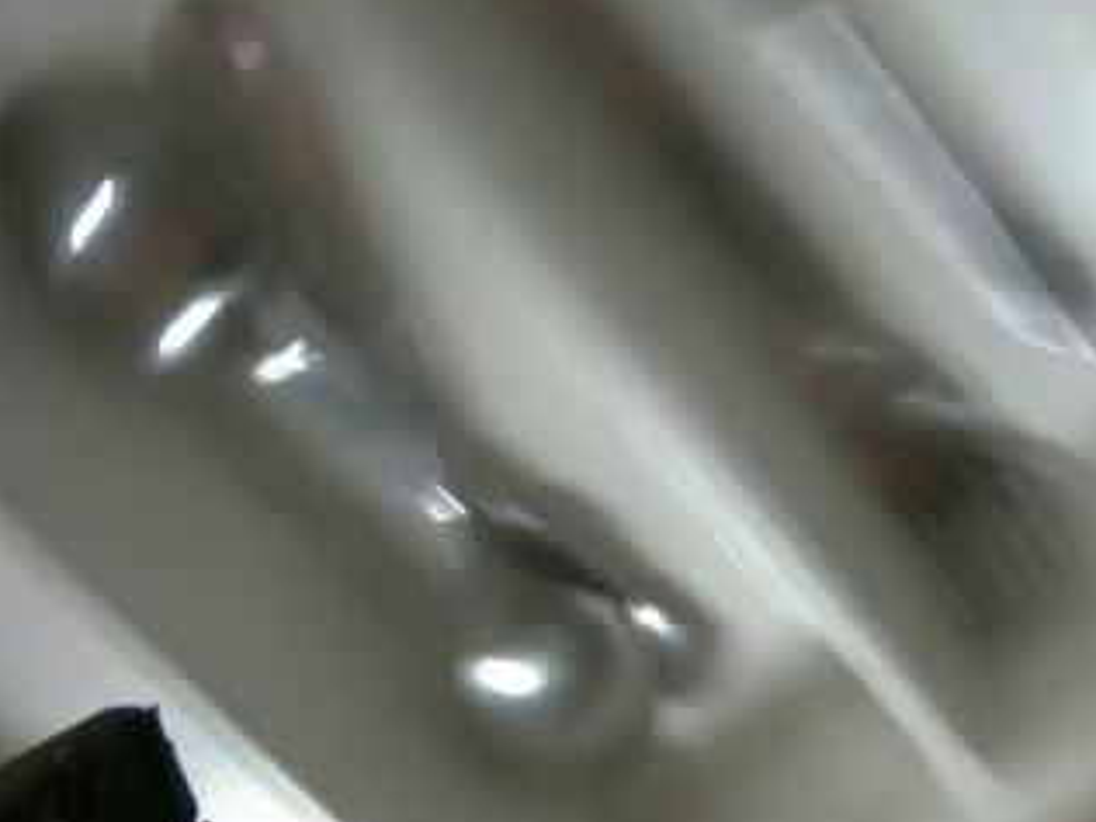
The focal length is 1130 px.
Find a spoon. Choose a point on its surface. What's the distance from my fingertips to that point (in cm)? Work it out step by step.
Where the fingertips would meet: pixel (702, 769), depth ≈ 9.5 cm
Spoon: pixel (133, 234), depth ≈ 22.9 cm
Forward = object depth - fingertip depth = 22.9 - 9.5 = 13.4 cm
Right of the fingertips ≈ -11.6 cm
Down from the fingertips ≈ -6.0 cm
Distance = √(forward² + right² + down²) = √(13.4² + (-11.6)² + (-6.0)²) = 18.7 cm
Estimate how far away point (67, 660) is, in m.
0.26
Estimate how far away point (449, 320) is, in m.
0.24
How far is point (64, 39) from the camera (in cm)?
22.5
